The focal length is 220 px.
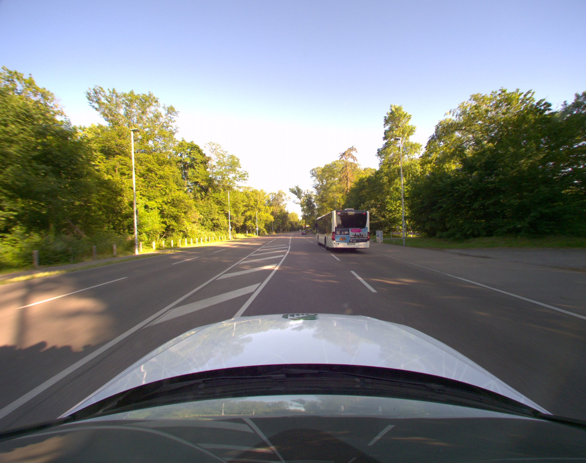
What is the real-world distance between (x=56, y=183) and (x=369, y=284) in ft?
67.3

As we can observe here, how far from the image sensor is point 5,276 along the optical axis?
898 centimetres

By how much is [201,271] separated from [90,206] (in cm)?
2126

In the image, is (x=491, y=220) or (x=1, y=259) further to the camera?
(x=491, y=220)

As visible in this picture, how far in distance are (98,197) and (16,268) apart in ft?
34.1

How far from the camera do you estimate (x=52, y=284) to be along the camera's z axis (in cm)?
656

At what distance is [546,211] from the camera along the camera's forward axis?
44.9 ft

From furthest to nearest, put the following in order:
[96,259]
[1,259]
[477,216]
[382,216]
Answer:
[382,216] → [477,216] → [96,259] → [1,259]

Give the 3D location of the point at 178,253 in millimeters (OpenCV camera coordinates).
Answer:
(-8564, 1649, 15861)

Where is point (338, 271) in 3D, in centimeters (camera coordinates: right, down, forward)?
(157, 152, 824)

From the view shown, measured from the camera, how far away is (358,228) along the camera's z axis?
45.2 feet

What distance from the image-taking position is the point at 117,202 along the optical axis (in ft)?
71.4

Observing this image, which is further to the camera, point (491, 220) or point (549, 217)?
point (491, 220)

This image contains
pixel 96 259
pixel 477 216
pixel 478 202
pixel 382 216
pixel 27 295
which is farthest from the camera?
pixel 382 216

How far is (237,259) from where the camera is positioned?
1174 cm

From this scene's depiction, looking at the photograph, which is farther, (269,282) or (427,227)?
(427,227)

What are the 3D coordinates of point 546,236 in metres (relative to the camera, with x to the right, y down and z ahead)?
(16.01, 0.37, 14.09)

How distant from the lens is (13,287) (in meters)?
6.27

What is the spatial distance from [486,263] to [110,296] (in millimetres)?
13320

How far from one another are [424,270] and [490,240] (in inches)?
484

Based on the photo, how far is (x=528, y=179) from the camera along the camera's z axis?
49.9ft

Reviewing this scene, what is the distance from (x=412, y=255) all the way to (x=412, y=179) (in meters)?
17.2

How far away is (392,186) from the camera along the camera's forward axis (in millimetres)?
39541
